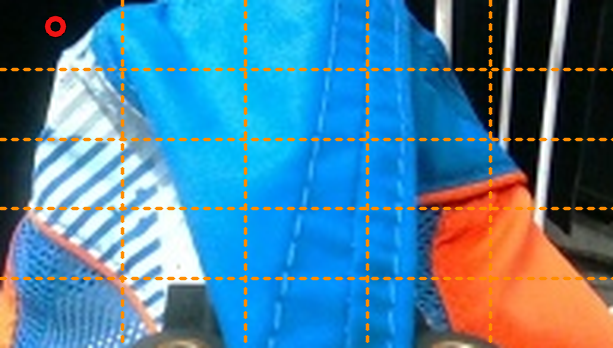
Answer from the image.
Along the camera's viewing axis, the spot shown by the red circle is 4 feet out.
